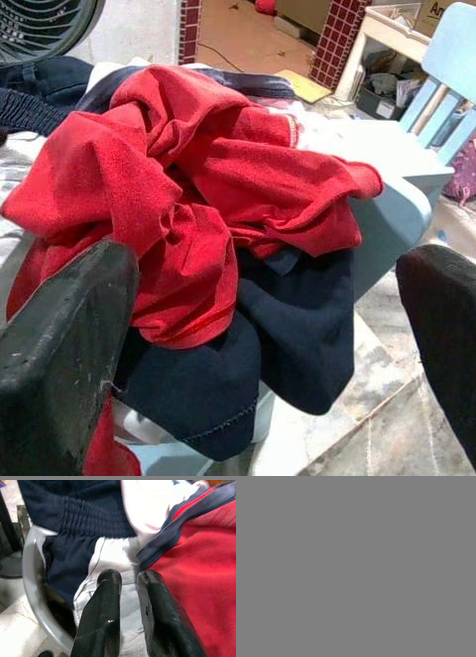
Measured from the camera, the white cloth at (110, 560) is 15.6 cm away.
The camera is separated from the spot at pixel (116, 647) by 6.3 cm.
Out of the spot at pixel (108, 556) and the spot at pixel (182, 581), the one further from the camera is the spot at pixel (108, 556).
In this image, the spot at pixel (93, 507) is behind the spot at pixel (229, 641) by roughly 6.3 cm.
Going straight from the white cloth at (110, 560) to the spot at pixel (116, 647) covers 10.2 cm.
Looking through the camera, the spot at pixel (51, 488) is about 13.9 cm away.
